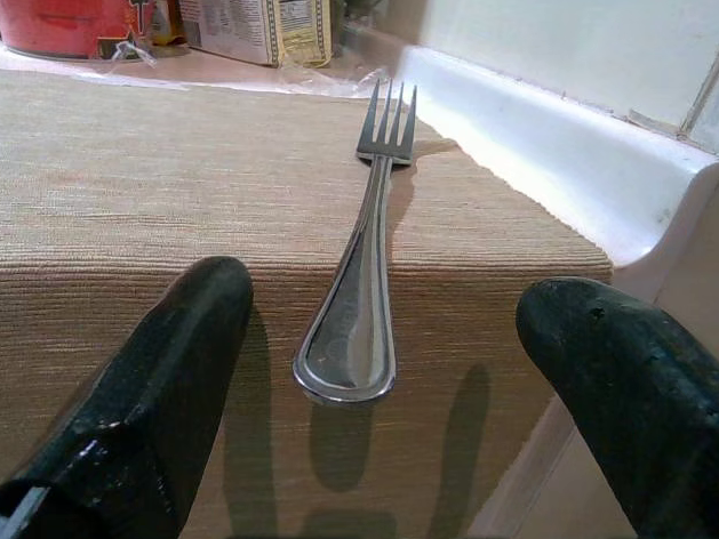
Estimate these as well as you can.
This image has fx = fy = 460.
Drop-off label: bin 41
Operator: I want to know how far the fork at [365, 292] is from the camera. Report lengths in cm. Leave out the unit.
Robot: 11.3
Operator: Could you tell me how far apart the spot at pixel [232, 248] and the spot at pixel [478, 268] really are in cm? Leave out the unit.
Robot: 6.9
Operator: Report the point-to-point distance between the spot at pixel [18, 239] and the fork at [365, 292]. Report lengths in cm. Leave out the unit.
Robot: 8.8
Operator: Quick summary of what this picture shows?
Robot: A metal fork lies on a beige ribbed cloth with its handle sticking out over the edge between two dark gripper fingers, with a red container and a box in the background.
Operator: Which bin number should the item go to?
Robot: Bin 41
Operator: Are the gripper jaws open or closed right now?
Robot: The gripper jaws are open.
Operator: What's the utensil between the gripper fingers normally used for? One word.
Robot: Eating
